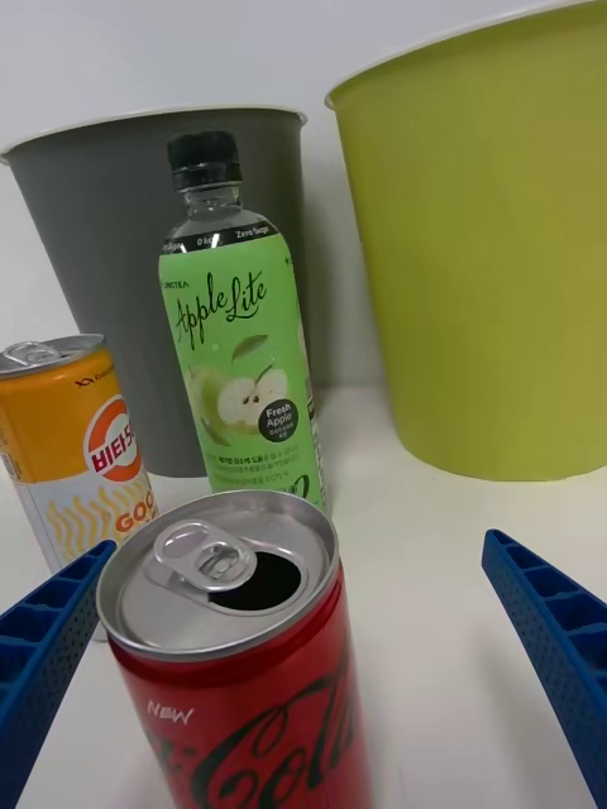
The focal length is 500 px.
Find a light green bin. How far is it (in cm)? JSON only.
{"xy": [493, 239], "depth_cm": 23.8}
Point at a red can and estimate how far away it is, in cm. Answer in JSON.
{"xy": [234, 670], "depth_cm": 8.8}
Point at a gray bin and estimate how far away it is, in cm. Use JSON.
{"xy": [115, 239], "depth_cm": 28.0}
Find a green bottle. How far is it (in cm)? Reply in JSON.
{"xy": [239, 367], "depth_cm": 22.4}
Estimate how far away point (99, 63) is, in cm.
40.8
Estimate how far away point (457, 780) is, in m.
0.154
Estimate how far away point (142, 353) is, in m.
0.316
